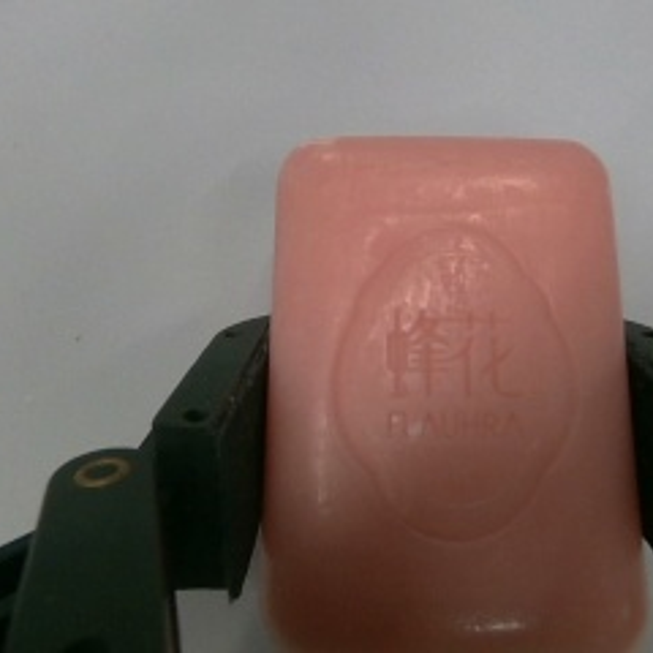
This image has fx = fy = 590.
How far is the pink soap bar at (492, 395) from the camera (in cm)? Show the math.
True size ~ 4.6 cm
Edges: (270, 395), (627, 395)
Apparent size = 627 - 270 = 357 px
Distance = focal length * true size / apparent size = 590 * 4.6 / 357 = 7.6 cm
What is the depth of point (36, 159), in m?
0.12
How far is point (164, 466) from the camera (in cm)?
6.6
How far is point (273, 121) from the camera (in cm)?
12.0
